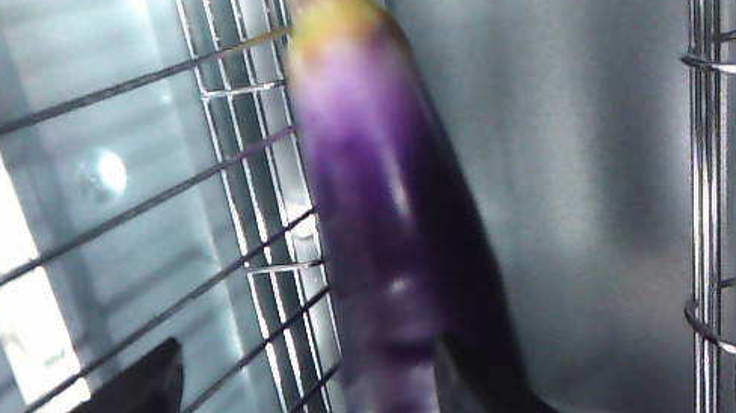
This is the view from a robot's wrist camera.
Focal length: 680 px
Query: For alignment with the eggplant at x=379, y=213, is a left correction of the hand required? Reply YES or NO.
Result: NO
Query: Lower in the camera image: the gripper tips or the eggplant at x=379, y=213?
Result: the gripper tips
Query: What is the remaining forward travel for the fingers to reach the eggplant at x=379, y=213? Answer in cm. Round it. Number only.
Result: 2
